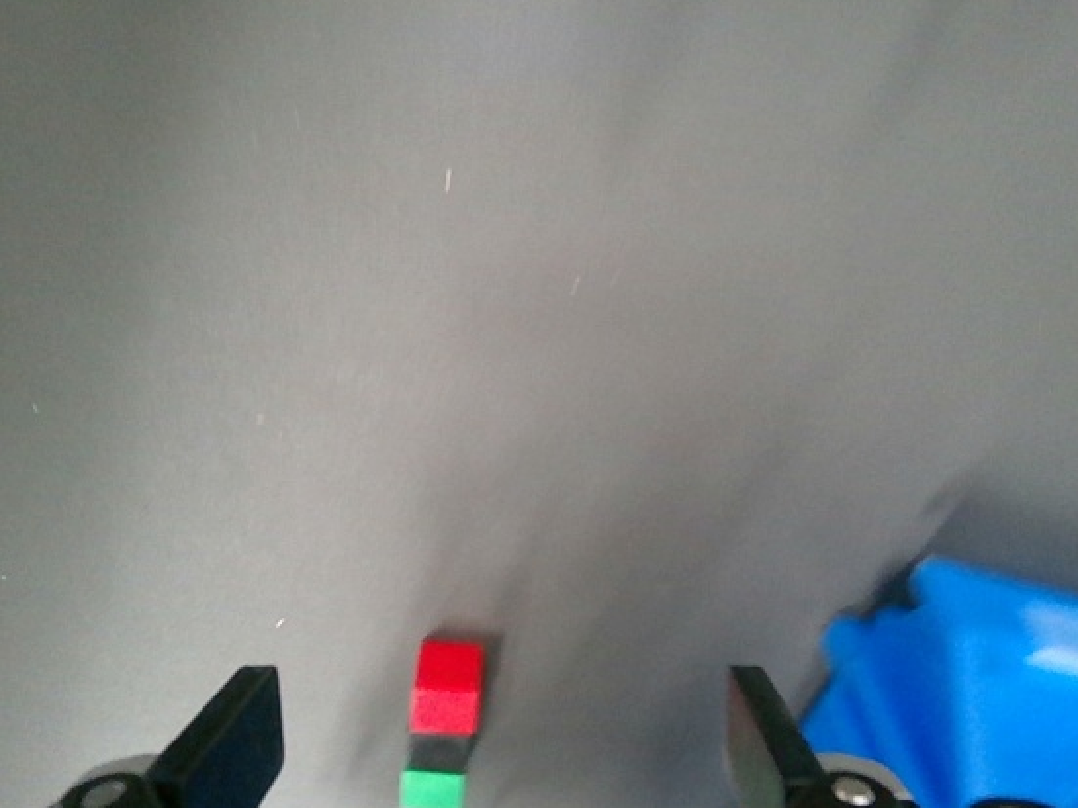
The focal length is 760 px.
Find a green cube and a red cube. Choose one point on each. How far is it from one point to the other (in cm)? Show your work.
Green cube: at (429, 791), depth ≈ 46.3 cm
Red cube: at (447, 689), depth ≈ 41.3 cm
Gap in the image plane ≈ 8.2 cm
Depth gap = 46.3 - 41.3 = 5.0 cm
Distance = sqrt(gap in the image plane^2 + depth gap^2) = sqrt(8.2^2 + 5.0^2) = 9.6 cm
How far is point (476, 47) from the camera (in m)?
0.294
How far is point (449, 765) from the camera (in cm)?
47.0
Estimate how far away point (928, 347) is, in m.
0.355
